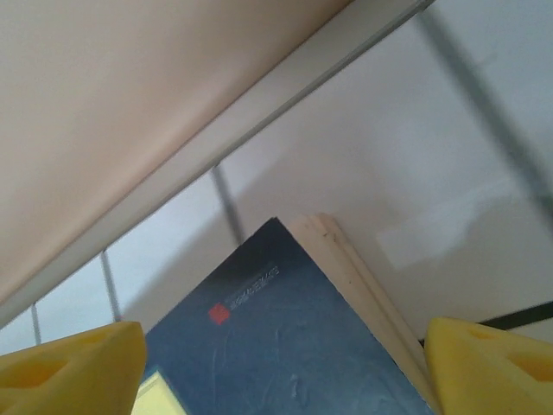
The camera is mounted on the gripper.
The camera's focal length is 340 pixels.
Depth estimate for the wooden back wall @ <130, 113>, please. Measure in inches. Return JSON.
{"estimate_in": 6}
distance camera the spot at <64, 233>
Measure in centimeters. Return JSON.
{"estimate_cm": 22}
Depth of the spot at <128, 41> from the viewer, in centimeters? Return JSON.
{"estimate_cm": 12}
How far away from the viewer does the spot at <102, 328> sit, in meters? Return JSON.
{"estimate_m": 0.08}
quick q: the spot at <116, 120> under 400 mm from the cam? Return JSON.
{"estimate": true}
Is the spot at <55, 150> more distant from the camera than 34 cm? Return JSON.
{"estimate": false}
